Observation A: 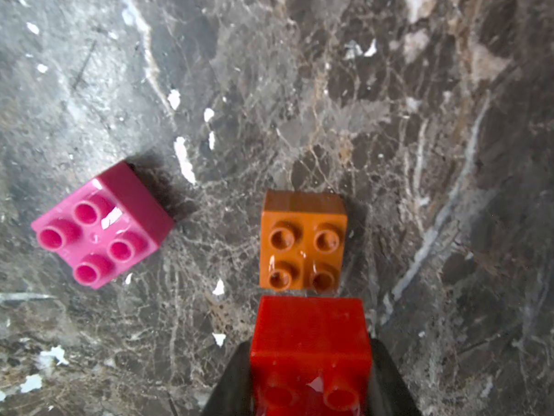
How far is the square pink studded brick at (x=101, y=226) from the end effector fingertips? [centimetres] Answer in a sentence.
Measured at the fingertips, my distance to the square pink studded brick at (x=101, y=226) is 8.3 centimetres.
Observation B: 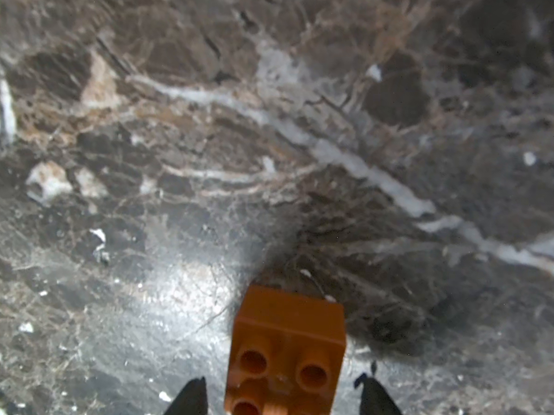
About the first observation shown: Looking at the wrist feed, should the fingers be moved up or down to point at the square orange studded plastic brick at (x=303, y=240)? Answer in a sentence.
Seen from the hand camera, aiming at the square orange studded plastic brick at (x=303, y=240) calls for a shift up.
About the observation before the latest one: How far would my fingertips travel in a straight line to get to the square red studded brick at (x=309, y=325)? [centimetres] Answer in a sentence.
The gap from the gripper tips to the square red studded brick at (x=309, y=325) is around 1.5 centimetres.
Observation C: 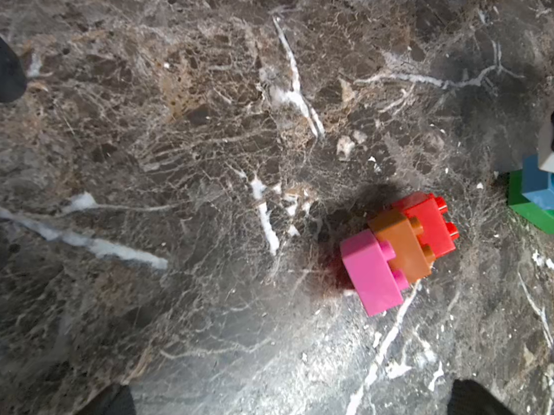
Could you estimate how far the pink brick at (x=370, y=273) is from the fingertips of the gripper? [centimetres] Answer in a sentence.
The pink brick at (x=370, y=273) lies roughly 8.5 centimetres from the fingertips.
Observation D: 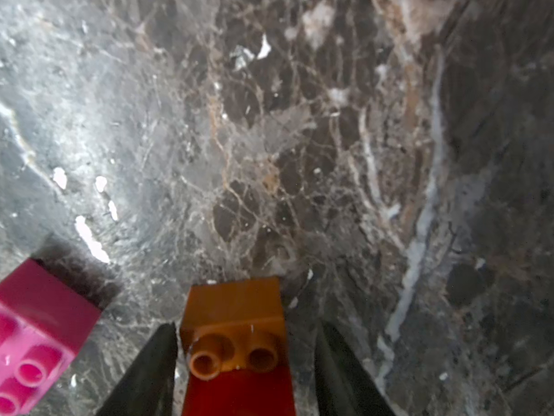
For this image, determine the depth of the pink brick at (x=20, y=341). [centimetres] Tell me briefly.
The pink brick at (x=20, y=341) sits 9.3 centimetres from the camera.
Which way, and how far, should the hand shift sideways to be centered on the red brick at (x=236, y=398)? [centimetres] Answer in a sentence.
Relative to the jaws, the side-to-side position of the red brick at (x=236, y=398) is 0.1 centimetres left.
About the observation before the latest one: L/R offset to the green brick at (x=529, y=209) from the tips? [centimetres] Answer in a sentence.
Taken left-right from the claw, the green brick at (x=529, y=209) is located 20.5 centimetres right.
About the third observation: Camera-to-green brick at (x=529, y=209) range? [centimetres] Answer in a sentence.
Looking through the camera, the green brick at (x=529, y=209) is about 28.3 centimetres away.
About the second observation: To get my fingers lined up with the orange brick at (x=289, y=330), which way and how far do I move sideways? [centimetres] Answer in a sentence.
The horizontal offset in the image from the tool tip to the orange brick at (x=289, y=330) is 0.2 centimetres right.
